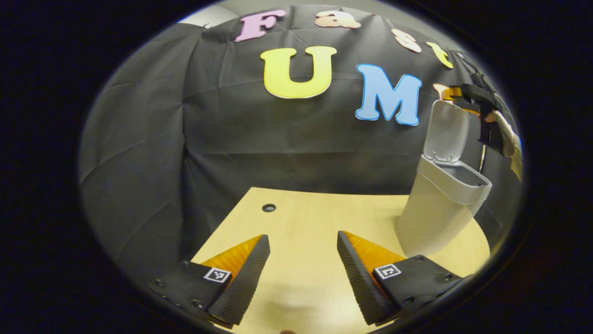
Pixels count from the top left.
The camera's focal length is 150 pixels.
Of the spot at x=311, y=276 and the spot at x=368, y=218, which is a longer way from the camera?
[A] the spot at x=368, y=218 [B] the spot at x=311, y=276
A
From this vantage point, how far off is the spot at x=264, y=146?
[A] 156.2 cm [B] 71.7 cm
B
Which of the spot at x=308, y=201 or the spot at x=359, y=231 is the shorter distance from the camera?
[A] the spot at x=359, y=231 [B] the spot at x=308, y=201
A
